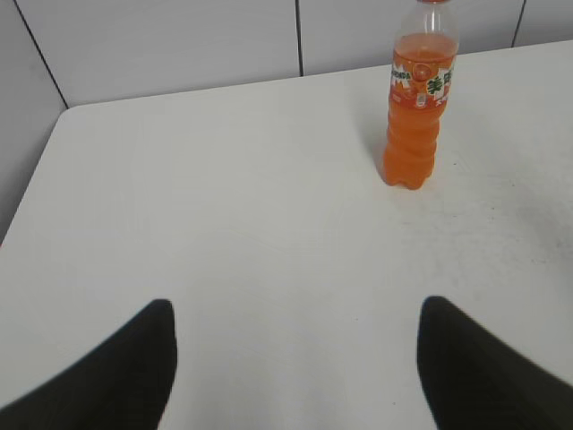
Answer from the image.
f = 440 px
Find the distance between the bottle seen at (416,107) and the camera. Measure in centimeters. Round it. 45
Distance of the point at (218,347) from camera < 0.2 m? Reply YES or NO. NO
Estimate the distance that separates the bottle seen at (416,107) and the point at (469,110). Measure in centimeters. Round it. 21
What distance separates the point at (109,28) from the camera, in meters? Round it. 0.66
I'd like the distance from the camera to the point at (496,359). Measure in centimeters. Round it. 8
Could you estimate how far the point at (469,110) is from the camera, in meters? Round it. 0.61
